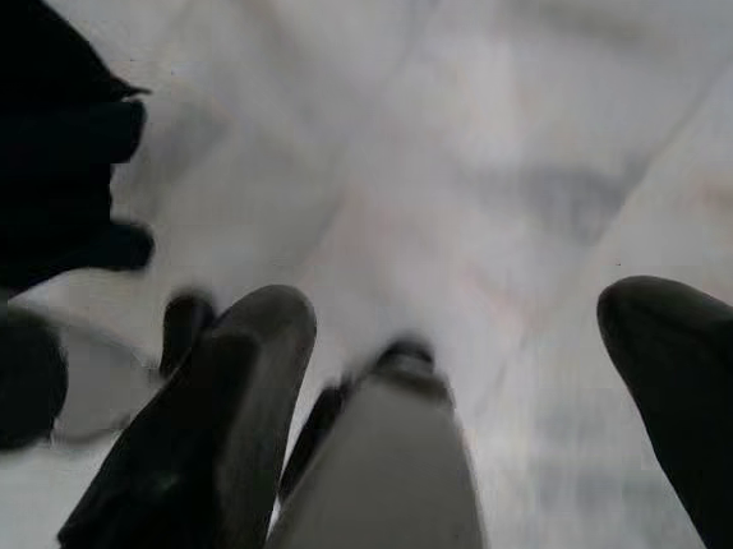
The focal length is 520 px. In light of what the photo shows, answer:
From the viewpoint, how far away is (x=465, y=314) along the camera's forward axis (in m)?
0.602

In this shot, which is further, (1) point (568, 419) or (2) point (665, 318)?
(1) point (568, 419)

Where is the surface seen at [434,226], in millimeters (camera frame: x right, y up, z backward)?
(81, 56, -609)

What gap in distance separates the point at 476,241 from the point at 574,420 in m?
0.232

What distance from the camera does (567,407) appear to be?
1.915 feet

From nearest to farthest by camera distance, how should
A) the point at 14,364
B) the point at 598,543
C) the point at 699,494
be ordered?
the point at 699,494, the point at 14,364, the point at 598,543

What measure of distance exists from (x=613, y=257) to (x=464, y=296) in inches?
6.90

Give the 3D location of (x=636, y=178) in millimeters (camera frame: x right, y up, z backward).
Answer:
(309, 110, -584)

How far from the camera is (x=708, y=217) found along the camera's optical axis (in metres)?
0.574

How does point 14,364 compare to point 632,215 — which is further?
point 632,215

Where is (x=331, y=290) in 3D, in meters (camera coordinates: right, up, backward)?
(-0.042, -0.020, -0.621)

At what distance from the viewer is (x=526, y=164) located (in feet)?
1.963

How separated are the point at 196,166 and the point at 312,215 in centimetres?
15.9

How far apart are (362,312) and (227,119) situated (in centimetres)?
28.9

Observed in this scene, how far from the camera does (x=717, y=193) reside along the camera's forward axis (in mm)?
574

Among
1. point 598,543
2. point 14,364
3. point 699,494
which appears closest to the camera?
point 699,494

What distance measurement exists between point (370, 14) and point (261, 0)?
0.454 feet

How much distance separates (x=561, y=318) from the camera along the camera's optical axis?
0.589 m

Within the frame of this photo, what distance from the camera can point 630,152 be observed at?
58.6 cm

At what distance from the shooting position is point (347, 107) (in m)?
0.624

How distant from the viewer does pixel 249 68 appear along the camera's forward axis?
640 mm

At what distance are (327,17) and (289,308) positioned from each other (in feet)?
2.053

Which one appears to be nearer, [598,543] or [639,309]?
[639,309]
